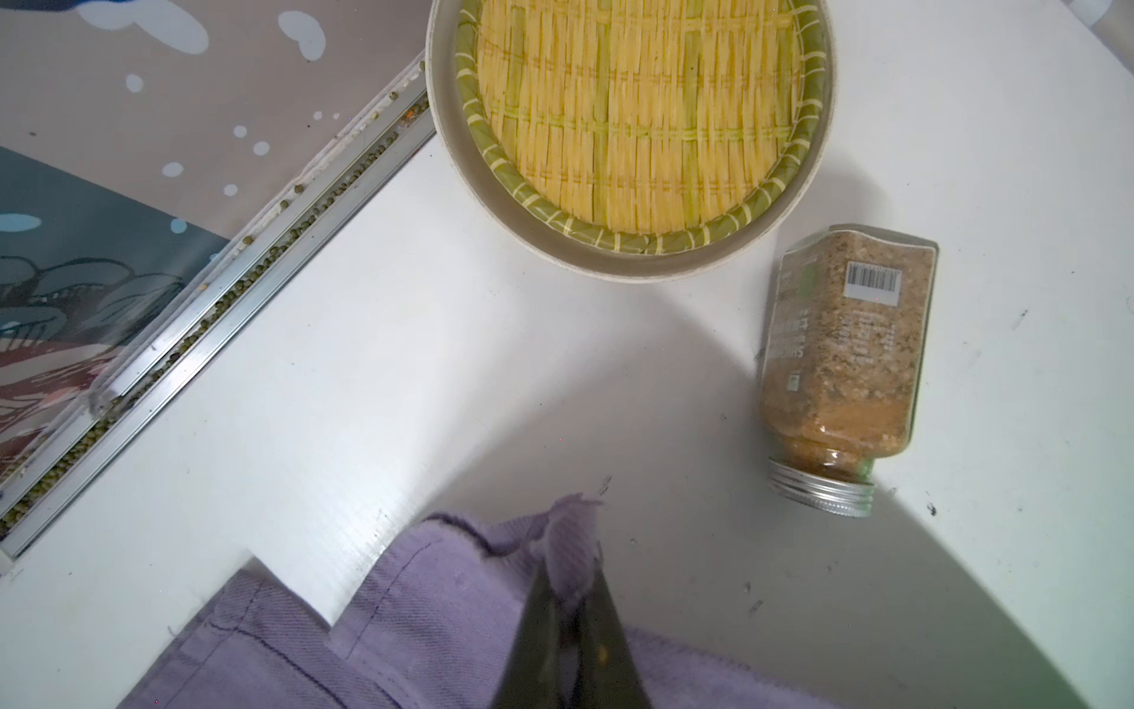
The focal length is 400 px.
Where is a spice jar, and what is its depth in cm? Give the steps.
Pixel: (856, 274)
Edge pixels: (820, 508), (862, 226)
Span in the image = √((862 - 820)² + (508 - 226)²) = 285 px
Physical span ≈ 11.3 cm
Distance from the camera = focal length × physical span / span in the image = 400 × 11.3 / 285 = 15.9 cm
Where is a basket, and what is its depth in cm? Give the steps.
Pixel: (644, 111)
Edge pixels: (468, 128), (821, 128)
Span in the image = 821 - 468 = 353 px
Physical span ≈ 16.9 cm
Distance from the camera = focal length × physical span / span in the image = 400 × 16.9 / 353 = 19.2 cm
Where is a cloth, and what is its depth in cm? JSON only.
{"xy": [242, 663], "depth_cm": 19.5}
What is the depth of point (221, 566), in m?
0.198
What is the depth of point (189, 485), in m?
0.199
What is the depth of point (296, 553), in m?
0.200
